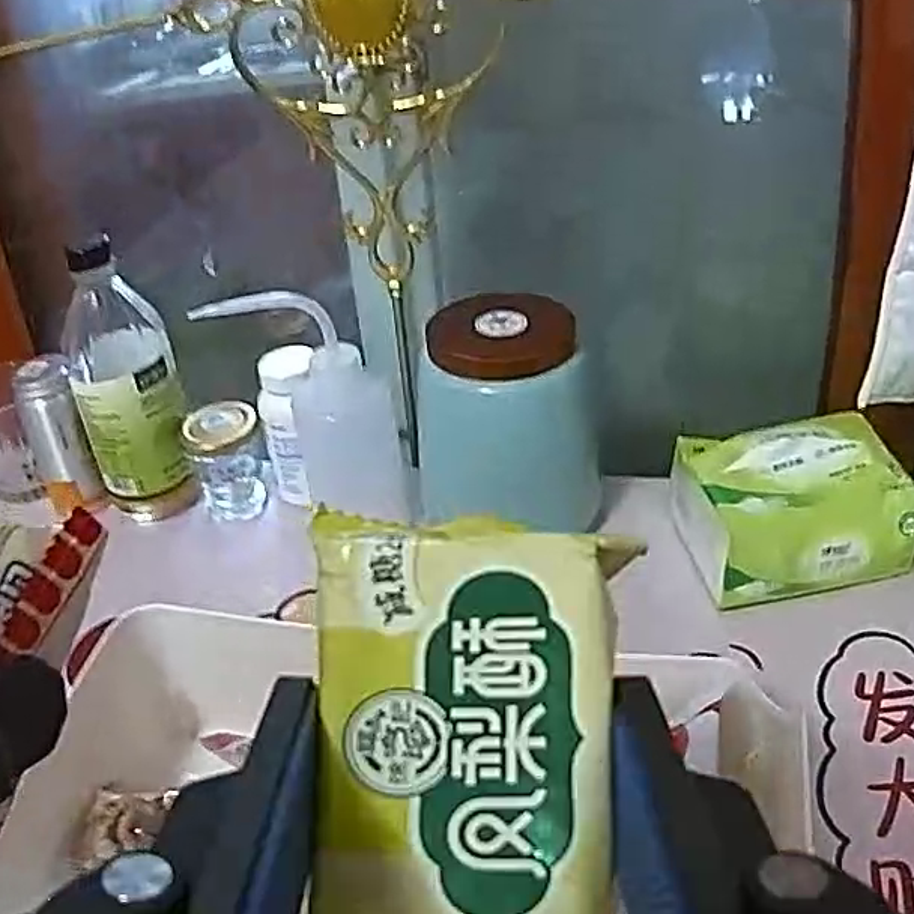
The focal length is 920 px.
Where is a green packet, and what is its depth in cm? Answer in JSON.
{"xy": [786, 508], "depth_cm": 48.6}
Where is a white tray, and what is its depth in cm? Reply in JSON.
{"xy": [169, 678], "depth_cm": 44.5}
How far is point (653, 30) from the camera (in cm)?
49.0
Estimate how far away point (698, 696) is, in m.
0.382
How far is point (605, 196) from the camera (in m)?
0.558
